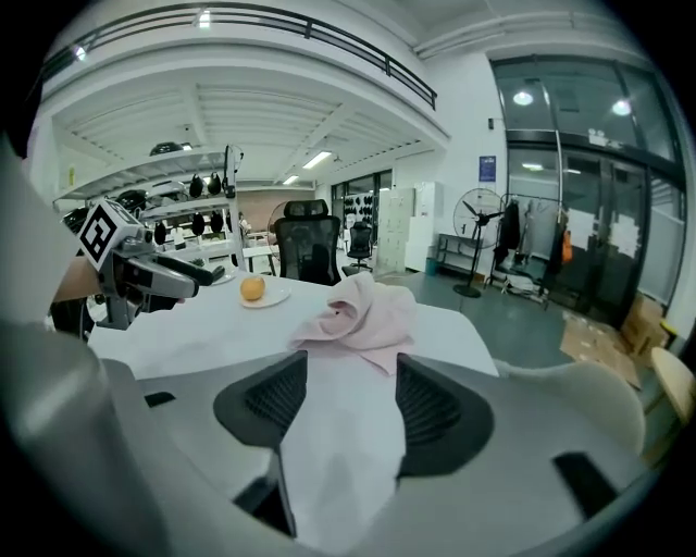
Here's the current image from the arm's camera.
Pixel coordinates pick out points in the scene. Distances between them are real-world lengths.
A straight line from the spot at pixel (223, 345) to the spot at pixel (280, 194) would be six hundred eighteen centimetres long.
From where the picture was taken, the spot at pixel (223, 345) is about twenty-six centimetres away.
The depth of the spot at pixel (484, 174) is one hundred ninety-eight centimetres.
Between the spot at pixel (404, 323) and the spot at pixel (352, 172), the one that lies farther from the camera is the spot at pixel (352, 172).
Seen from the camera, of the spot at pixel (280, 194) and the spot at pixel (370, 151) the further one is the spot at pixel (280, 194).
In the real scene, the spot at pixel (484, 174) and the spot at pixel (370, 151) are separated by two hundred sixty-seven centimetres, point to point.
